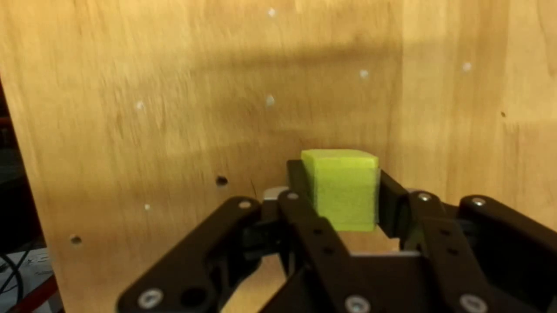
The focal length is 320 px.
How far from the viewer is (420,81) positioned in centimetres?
23.6

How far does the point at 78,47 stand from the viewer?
230 millimetres

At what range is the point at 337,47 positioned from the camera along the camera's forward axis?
0.23 metres

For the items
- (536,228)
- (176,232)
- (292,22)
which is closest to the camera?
(536,228)

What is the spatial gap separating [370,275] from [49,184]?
26.2cm

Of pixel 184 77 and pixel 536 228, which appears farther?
pixel 184 77

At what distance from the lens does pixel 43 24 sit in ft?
0.74

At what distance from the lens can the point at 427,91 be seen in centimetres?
23.7

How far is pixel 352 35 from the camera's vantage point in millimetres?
229

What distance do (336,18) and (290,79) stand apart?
5.3 cm

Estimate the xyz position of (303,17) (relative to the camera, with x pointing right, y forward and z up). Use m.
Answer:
(0.017, 0.226, 0.099)

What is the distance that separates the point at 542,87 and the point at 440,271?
0.782 ft

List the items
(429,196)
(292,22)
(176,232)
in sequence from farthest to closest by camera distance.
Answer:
(176,232), (292,22), (429,196)

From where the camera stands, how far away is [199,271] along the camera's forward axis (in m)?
0.09

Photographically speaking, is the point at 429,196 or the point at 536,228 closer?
the point at 536,228

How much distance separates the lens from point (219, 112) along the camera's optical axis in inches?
9.35

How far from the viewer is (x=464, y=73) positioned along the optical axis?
0.23 metres

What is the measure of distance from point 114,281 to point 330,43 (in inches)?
10.15

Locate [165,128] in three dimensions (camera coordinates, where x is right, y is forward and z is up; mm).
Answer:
(-86, 241, 22)

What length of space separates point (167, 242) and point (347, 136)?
168 mm

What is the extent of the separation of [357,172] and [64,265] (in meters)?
0.26

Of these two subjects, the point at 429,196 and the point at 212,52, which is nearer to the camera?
the point at 429,196

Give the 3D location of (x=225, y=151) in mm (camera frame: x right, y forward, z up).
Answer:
(-42, 244, 5)
